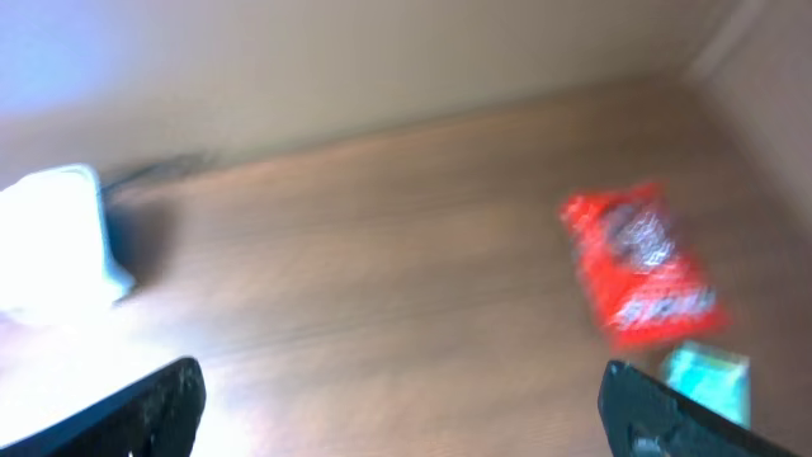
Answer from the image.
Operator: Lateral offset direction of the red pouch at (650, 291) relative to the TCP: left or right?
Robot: Right.
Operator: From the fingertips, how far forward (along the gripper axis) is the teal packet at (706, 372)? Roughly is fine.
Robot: 8 in.
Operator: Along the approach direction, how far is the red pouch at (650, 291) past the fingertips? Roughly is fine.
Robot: 10 in.
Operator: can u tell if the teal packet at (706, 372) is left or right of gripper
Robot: Right.
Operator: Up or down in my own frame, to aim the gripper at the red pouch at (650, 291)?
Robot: Down.
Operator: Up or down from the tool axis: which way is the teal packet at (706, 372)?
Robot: Down.
